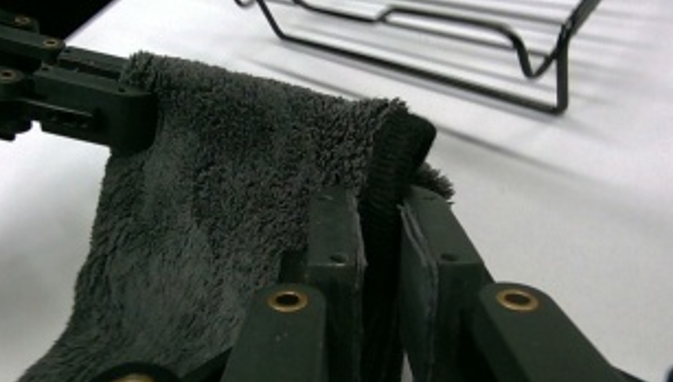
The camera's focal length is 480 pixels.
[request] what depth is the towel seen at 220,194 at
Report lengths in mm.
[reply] 159mm
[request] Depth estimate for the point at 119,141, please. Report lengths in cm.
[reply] 17cm
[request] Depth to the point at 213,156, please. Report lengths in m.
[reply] 0.16m
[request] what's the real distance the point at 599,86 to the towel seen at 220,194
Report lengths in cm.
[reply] 16cm
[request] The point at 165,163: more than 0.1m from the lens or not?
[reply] yes
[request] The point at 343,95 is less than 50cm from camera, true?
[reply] yes
